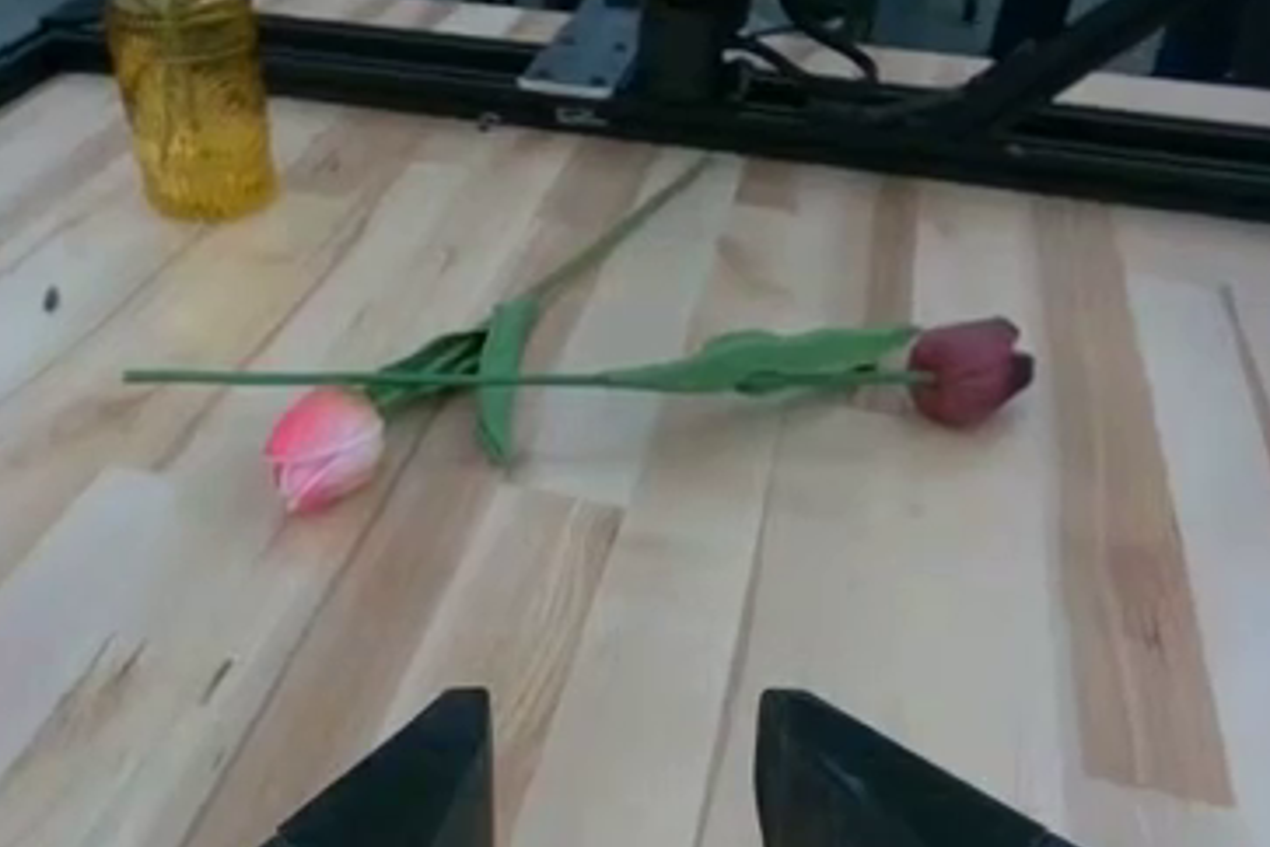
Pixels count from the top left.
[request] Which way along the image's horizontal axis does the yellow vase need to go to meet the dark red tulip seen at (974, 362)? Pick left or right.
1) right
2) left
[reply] 1)
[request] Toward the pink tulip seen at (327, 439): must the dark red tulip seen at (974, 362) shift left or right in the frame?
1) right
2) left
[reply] 2)
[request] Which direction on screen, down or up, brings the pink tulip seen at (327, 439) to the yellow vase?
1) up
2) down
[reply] 1)
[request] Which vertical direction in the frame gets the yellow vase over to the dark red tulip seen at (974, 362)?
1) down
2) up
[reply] 1)
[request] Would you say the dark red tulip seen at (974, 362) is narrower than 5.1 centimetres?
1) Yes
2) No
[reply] 1)
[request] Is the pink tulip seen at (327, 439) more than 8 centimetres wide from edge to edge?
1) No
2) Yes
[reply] 1)
